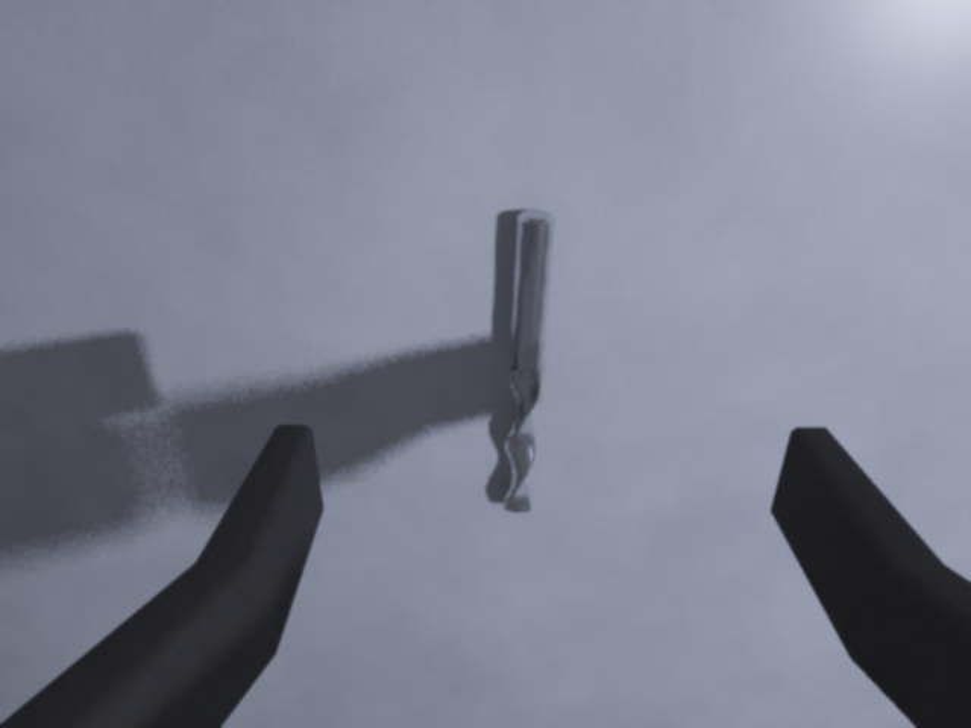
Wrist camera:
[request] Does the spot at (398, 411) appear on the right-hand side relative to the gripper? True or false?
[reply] False.
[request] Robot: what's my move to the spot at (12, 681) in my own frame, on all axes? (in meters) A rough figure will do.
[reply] 0.17m to the left / 0.13m down / 0.05m forward.
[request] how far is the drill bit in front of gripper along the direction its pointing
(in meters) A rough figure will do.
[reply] 0.05m.
